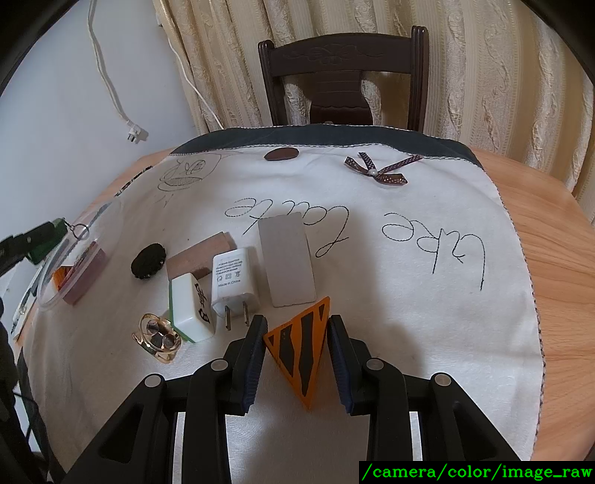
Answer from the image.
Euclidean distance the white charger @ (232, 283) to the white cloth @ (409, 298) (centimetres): 11
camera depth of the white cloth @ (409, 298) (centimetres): 13
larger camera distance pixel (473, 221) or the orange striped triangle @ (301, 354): pixel (473, 221)
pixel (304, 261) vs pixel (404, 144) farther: pixel (404, 144)
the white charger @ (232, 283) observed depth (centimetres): 14
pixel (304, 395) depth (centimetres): 9
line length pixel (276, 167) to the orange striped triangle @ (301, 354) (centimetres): 24
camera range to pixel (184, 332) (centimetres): 12
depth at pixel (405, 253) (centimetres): 16
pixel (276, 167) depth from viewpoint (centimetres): 27
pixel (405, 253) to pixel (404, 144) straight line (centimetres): 21
